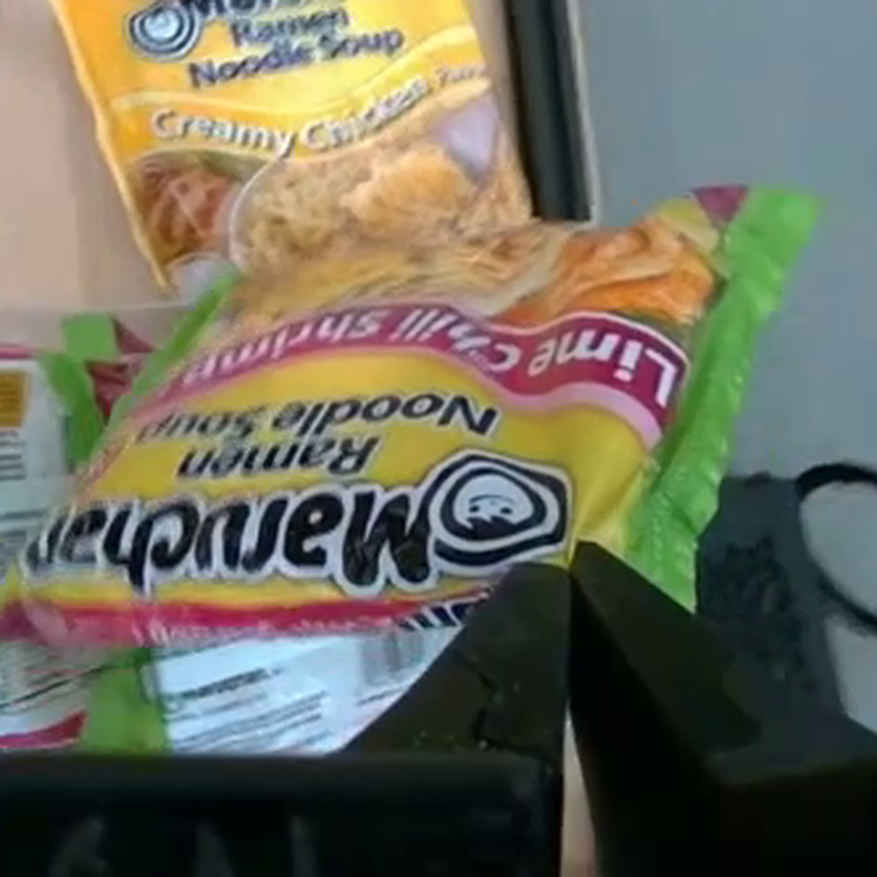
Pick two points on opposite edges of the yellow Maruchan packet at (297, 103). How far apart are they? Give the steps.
True size ~ 12.8 cm
Edges: (100, 143), (484, 66)
Size in pixels = sqrt((484 - 100)**2 + (143 - 66)**2) = 392 px
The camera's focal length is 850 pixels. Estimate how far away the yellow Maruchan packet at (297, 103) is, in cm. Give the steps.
Distance = focal length * true size / size in pixels = 850 * 12.8 / 392 = 27.8 cm
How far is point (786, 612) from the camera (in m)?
0.666
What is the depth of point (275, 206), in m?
0.267
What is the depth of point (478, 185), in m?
0.287
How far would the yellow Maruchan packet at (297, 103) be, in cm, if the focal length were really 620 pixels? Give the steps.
Distance = focal length * true size / size in pixels = 620 * 12.8 / 392 = 20.2 cm
